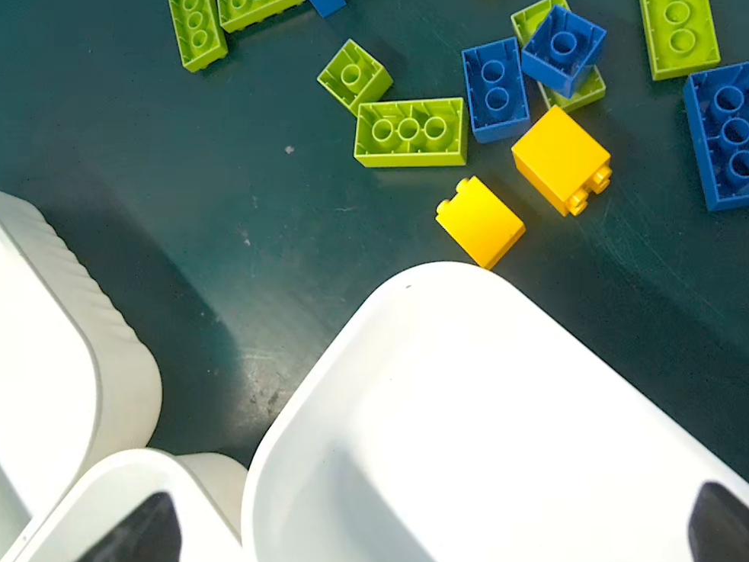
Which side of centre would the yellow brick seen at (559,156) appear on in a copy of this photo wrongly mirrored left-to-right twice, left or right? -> Right.
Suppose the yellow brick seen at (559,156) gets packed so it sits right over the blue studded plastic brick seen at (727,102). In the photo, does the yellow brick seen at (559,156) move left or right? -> Right.
